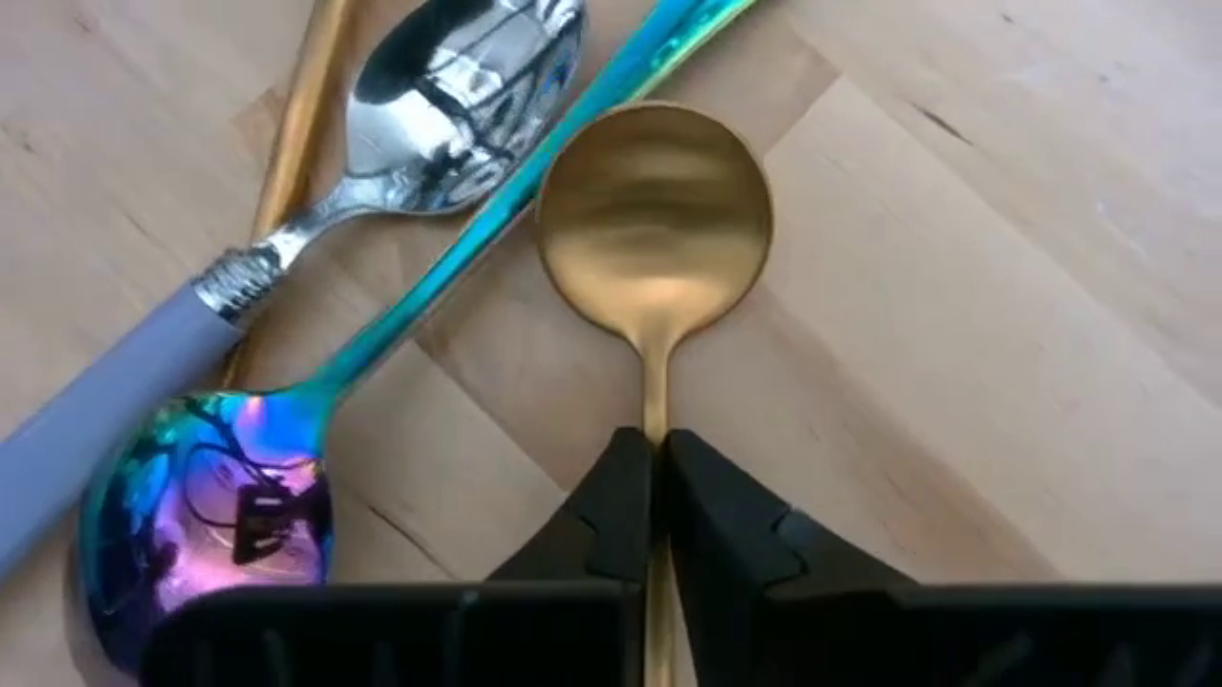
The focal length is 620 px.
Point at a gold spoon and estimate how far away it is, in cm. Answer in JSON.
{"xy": [655, 201], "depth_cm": 10.3}
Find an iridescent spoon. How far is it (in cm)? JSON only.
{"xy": [205, 514], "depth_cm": 8.9}
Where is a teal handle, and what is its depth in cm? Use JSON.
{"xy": [631, 77], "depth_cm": 10.4}
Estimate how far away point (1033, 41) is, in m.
0.11
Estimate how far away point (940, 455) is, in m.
0.10
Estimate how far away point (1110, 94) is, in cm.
10.7
